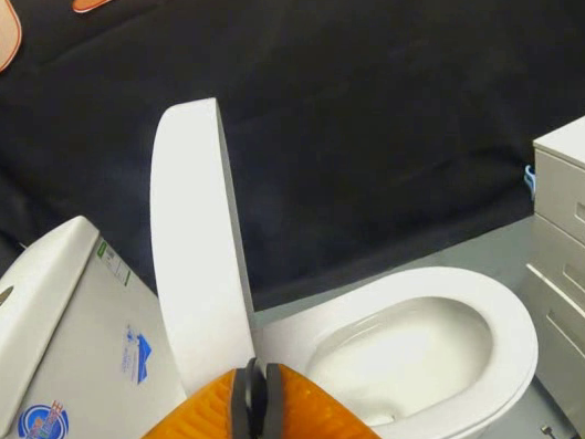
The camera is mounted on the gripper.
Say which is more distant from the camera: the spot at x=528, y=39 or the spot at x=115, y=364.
The spot at x=528, y=39.
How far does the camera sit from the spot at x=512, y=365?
Approx. 363 mm.
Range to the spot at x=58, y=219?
Approx. 1001 mm.
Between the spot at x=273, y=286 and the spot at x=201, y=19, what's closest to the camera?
The spot at x=201, y=19.
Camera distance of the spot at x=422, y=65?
Approx. 914 mm.
